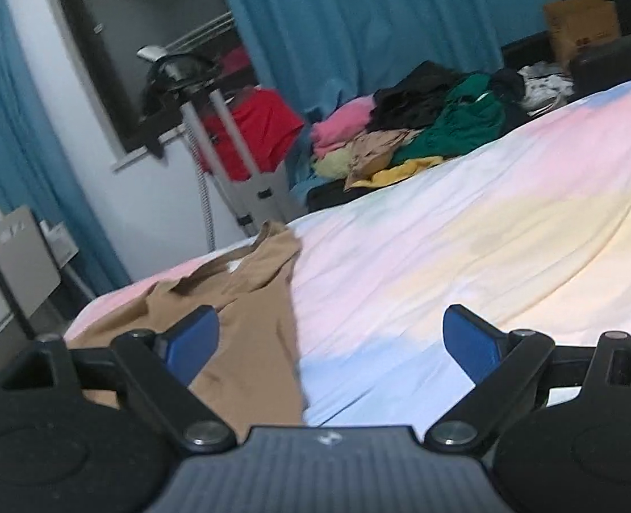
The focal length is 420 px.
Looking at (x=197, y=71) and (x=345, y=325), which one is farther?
(x=197, y=71)

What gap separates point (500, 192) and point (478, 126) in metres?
0.696

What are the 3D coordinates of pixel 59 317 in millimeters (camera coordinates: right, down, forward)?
(-1343, 353, 1914)

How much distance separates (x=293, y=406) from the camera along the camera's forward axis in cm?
36.8

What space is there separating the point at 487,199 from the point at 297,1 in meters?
1.295

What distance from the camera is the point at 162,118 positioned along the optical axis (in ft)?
5.864

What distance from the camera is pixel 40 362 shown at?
74 millimetres

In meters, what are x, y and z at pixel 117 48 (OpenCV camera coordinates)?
(-0.974, -0.978, 1.703)

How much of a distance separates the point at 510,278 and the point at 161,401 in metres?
0.398

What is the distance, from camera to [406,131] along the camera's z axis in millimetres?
1288

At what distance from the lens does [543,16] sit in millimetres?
1376

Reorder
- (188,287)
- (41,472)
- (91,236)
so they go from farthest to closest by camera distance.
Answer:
(91,236) → (188,287) → (41,472)

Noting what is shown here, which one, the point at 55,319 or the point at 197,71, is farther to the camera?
the point at 55,319

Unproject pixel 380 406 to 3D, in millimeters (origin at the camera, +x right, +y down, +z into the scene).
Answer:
(54, 129, 341)

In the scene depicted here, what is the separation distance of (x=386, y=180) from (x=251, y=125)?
19.63 inches

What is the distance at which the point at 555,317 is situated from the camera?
32.9 centimetres

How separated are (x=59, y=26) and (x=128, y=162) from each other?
2.571 feet

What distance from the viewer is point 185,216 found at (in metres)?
1.889

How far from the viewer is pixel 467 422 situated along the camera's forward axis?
0.063m

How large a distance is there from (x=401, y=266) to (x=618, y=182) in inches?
11.69

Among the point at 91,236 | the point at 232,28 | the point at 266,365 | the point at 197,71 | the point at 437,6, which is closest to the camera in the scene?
the point at 266,365

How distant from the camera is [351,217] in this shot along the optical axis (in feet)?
2.180

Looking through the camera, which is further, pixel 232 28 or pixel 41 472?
pixel 232 28
